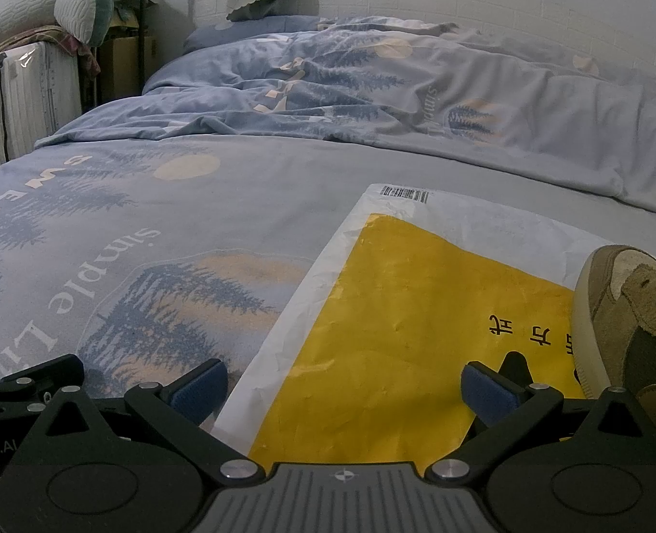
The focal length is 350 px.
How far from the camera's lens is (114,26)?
90.5 centimetres

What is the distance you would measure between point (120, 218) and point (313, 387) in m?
0.24

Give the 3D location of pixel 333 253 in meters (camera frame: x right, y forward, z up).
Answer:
(0.003, 0.182, 0.007)

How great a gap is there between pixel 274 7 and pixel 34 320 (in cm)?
126.0

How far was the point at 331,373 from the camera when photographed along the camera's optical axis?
12.3 cm

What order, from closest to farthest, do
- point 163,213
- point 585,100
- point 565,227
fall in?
point 565,227
point 163,213
point 585,100

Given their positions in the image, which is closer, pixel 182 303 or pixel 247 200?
pixel 182 303

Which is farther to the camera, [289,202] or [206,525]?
[289,202]

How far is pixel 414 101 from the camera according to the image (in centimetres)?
57.8

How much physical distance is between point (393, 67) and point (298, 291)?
2.102 ft

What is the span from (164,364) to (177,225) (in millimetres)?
134

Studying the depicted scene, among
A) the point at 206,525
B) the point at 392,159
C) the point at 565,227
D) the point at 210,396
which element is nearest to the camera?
the point at 206,525

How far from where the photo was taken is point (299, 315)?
0.468ft

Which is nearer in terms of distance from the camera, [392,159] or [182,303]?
[182,303]

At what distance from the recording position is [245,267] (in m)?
0.21

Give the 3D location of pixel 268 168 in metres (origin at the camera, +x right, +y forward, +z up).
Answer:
(-0.063, 0.365, 0.102)

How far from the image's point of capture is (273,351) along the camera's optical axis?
125 millimetres

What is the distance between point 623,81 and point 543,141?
563 millimetres

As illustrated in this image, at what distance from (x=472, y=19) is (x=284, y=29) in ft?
1.97

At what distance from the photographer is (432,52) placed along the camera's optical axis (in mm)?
633

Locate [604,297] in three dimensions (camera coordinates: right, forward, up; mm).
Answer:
(132, 136, -14)

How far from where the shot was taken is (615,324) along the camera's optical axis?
0.12 m

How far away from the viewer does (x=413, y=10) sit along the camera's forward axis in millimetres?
924
